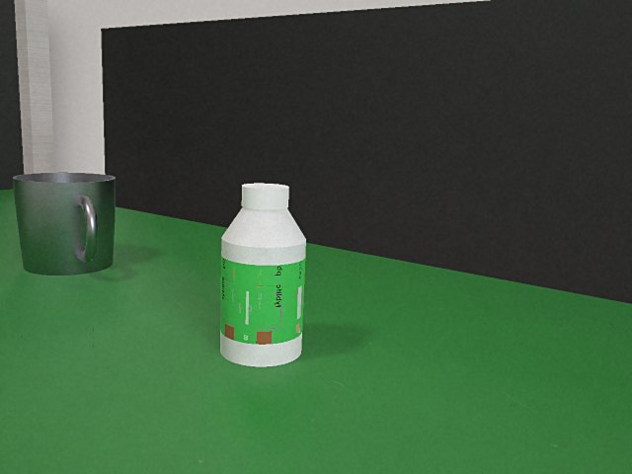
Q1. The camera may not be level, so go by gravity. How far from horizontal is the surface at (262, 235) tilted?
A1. 57 degrees

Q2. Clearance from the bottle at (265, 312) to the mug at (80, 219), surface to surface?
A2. 17.5 cm

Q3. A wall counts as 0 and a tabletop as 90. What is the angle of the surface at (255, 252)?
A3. 1 degree

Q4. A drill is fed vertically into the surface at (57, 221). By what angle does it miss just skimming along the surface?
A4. 3 degrees

